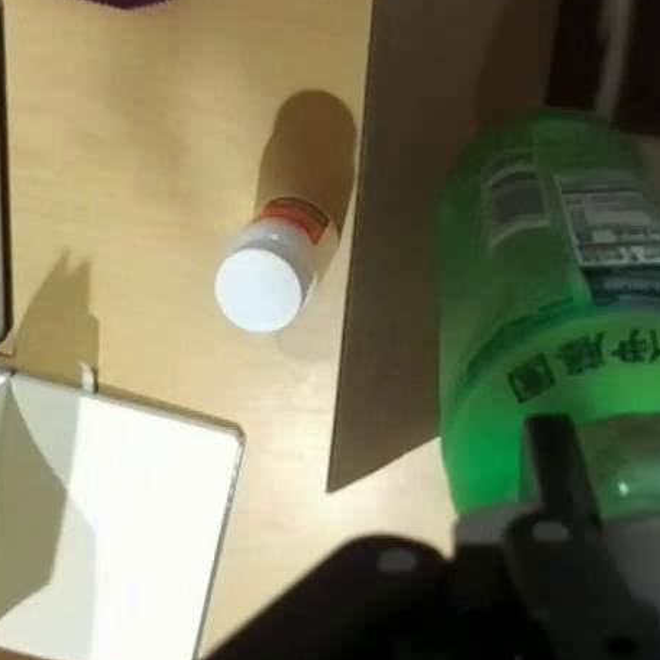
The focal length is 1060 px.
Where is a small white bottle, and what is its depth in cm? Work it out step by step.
Position in the image: (272, 265)
Opposite edges: (238, 240), (311, 289)
Apparent span = sqrt((311 - 238)**2 + (289 - 240)**2) = 88 px
Physical span ~ 4.2 cm
Depth = focal length * physical span / apparent span = 1060 * 4.2 / 88 = 50.6 cm
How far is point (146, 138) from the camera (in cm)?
58.5
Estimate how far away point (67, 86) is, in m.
0.574
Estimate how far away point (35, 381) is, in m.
0.641
